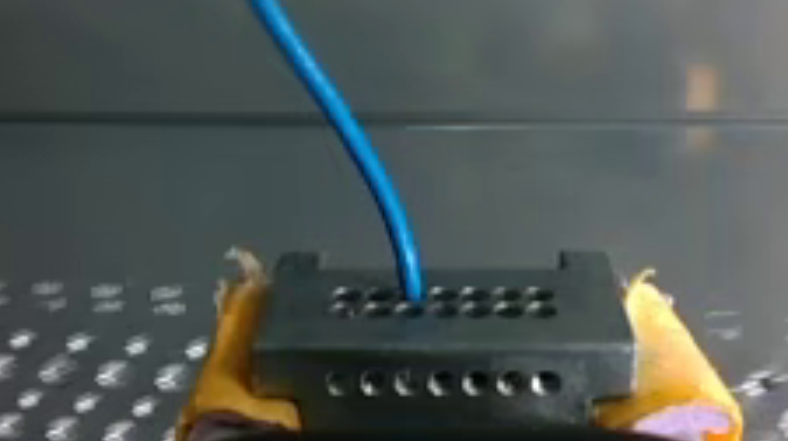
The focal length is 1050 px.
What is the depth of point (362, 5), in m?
0.28
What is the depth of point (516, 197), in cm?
28.1
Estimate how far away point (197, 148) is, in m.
0.30
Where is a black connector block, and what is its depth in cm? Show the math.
Pixel: (443, 334)
Edge pixels: (257, 341), (632, 341)
Size in pixels = 632 - 257 = 375 px
Real size ≈ 4.0 cm
Distance = focal length × real size / size in pixels = 1050 × 4.0 / 375 = 11.2 cm
